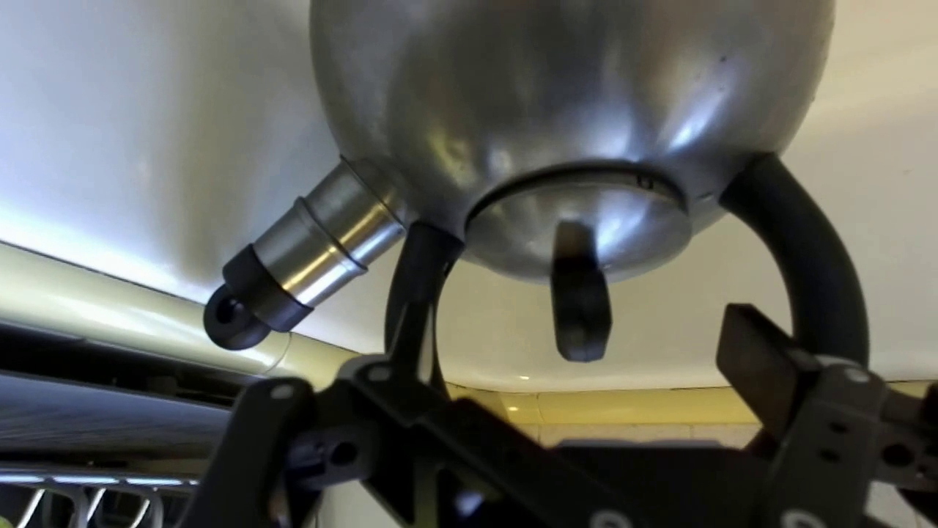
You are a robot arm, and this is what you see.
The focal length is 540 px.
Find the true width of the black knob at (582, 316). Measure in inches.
around 0.7 in
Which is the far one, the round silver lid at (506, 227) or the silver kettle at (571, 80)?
the round silver lid
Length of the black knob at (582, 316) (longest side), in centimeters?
around 4.3 cm
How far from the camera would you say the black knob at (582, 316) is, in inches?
around 6.3 in
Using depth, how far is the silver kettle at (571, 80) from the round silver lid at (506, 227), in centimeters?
around 4.7 cm
